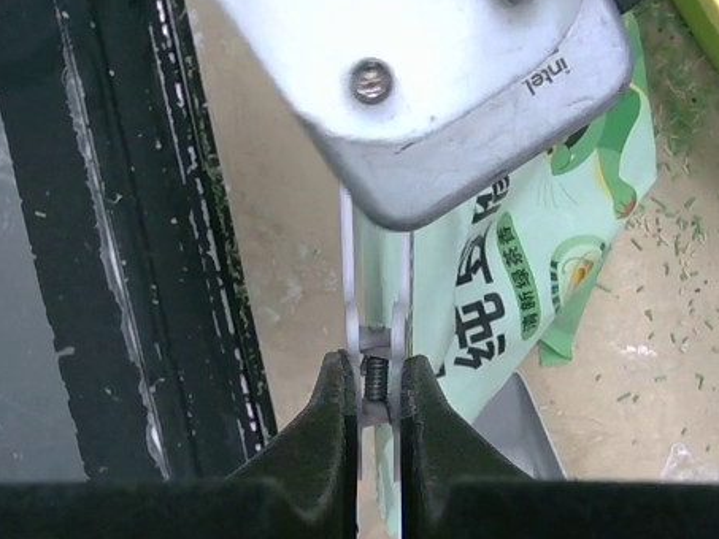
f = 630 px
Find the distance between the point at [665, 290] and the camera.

0.38m.

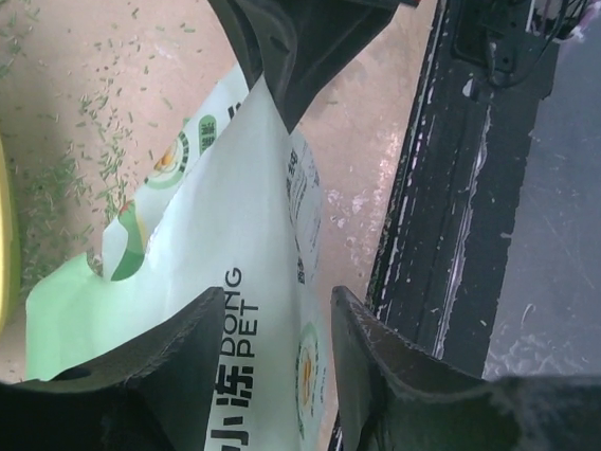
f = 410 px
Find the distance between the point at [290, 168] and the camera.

0.18m.

